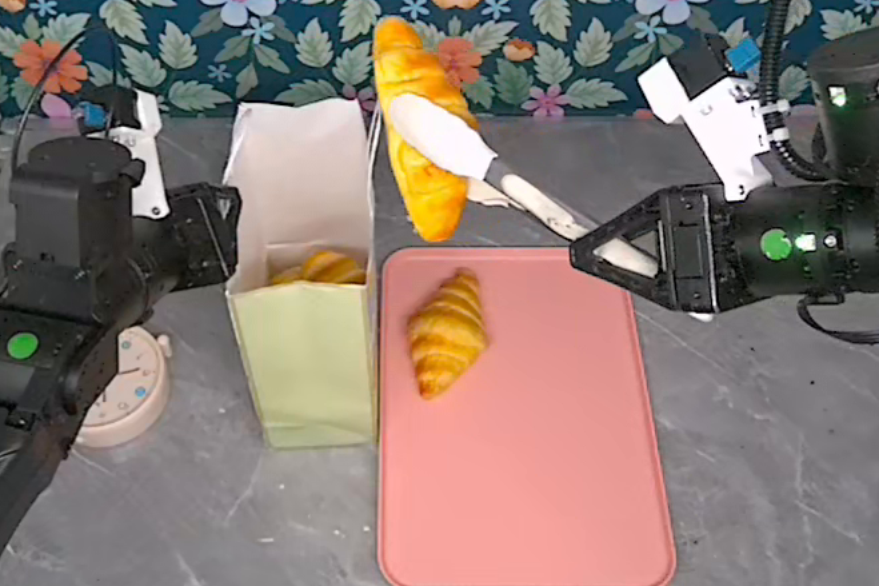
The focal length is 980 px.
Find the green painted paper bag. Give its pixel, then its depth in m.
(302, 283), 0.761 m
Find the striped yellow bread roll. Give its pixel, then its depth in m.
(324, 266), 0.952 m
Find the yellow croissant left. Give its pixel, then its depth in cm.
(447, 329), 98.5 cm
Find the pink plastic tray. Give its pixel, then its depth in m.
(519, 453), 0.966 m
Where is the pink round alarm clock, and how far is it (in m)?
(127, 411), 0.951 m
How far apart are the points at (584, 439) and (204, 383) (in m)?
0.390
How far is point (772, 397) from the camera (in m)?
0.992
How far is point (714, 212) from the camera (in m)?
0.493
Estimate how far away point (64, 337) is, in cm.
52.3
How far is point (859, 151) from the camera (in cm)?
44.3
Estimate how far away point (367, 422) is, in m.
0.924
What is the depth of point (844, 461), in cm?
95.5
